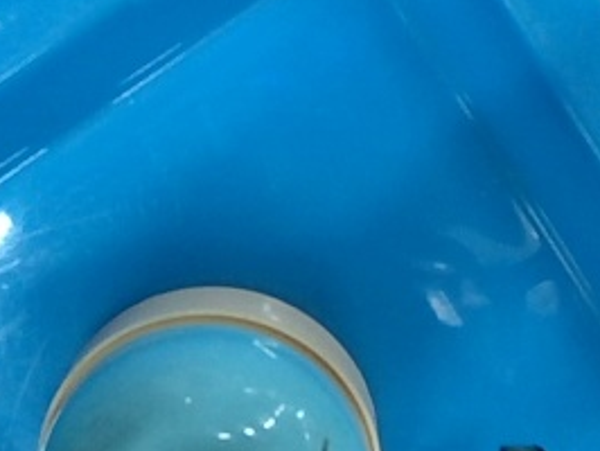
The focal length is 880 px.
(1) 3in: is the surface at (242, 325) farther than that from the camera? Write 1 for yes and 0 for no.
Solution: 1
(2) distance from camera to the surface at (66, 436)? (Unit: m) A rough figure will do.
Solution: 0.15m
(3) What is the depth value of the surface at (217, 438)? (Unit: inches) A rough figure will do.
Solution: 5in
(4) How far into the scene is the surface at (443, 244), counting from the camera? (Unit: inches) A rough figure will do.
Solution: 7in
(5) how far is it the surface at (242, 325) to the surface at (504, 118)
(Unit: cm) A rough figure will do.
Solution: 6cm
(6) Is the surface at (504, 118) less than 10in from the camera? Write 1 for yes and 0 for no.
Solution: 1
